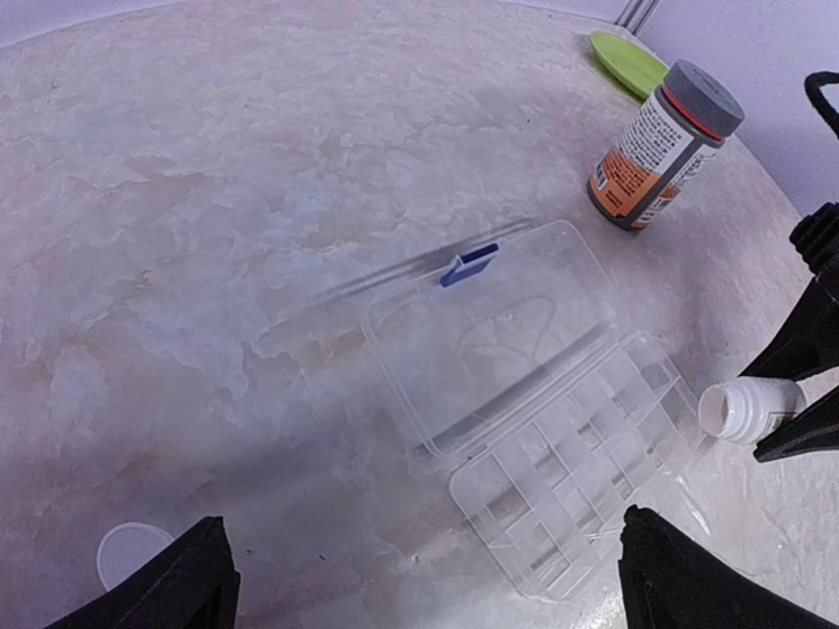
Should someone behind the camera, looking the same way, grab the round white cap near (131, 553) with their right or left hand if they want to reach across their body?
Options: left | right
right
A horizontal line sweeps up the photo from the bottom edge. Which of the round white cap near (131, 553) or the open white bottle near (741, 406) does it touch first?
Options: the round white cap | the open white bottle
the round white cap
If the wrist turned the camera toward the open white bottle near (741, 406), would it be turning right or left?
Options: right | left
right
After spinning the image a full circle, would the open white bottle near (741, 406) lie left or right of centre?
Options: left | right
right
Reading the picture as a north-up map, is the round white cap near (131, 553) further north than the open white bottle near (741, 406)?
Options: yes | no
no
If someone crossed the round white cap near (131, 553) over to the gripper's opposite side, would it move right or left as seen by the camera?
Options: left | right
right
